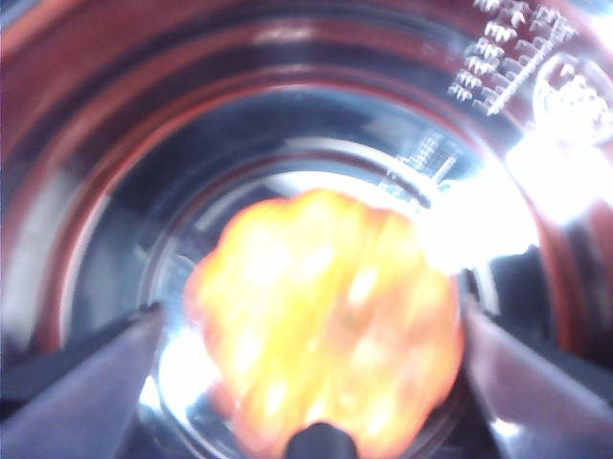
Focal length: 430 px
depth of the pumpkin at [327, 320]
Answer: Approximately 104 mm.
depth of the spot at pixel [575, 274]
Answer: Approximately 151 mm.
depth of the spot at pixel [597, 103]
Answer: Approximately 127 mm.
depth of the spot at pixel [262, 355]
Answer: Approximately 103 mm.
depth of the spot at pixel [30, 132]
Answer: Approximately 137 mm.
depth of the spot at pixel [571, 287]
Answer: Approximately 152 mm.
